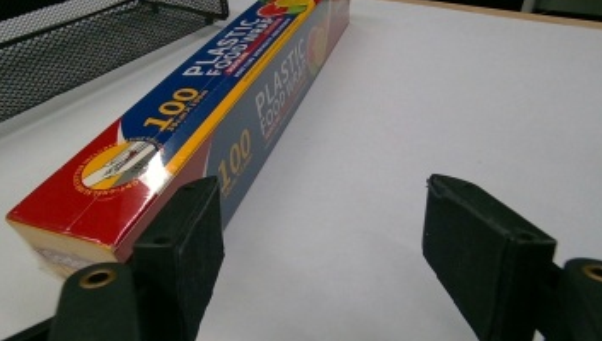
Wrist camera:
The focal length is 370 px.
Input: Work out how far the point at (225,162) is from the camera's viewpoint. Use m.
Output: 0.183 m.
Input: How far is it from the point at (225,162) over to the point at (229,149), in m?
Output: My estimate is 0.007 m.
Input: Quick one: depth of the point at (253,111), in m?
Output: About 0.202 m from the camera.
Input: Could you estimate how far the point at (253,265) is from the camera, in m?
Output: 0.176 m from the camera.
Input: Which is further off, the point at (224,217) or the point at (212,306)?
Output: The point at (224,217) is the more distant one.
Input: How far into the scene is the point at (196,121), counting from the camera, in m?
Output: About 0.170 m from the camera.
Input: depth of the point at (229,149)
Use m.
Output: It's roughly 0.183 m from the lens.
